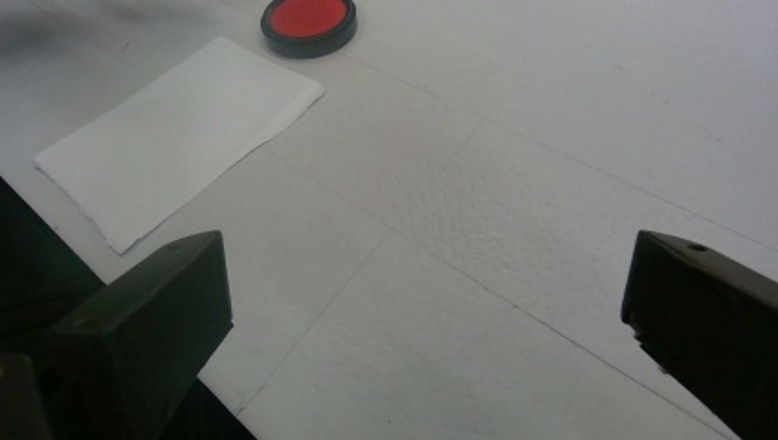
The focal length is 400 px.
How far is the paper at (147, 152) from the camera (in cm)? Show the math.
Actual size ≈ 14.7 cm
Opposite edges: (79, 205), (266, 61)
Size in pixels = √((266 - 79)² + (205 - 61)²) = 236 px
Distance from the camera = focal length × actual size / size in pixels = 400 × 14.7 / 236 = 24.9 cm
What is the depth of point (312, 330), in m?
0.18
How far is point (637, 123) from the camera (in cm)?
22.6
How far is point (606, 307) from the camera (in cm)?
17.5
